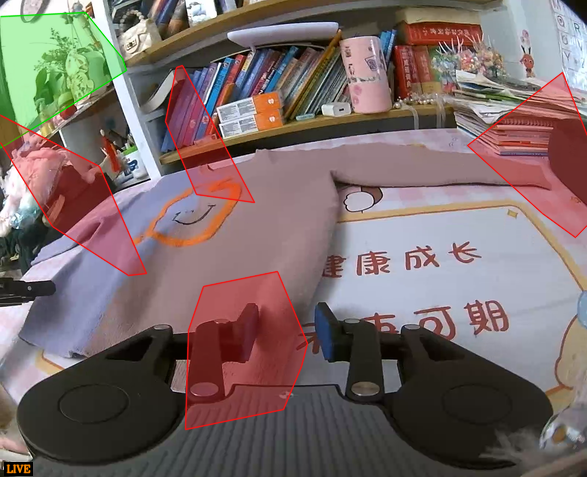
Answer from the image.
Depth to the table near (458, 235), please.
19.5 cm.
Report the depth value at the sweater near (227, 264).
20.2 cm.
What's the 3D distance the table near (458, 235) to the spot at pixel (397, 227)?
5.6 cm.
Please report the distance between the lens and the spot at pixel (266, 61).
51.9 cm.
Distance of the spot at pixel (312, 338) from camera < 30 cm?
Yes.
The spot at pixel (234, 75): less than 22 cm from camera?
No.
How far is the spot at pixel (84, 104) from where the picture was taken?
60.0 cm.
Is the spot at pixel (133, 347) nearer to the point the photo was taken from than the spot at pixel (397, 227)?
Yes.
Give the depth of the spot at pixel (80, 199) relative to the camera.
60.6 cm.
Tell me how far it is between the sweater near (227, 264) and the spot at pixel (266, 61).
53.2 cm.
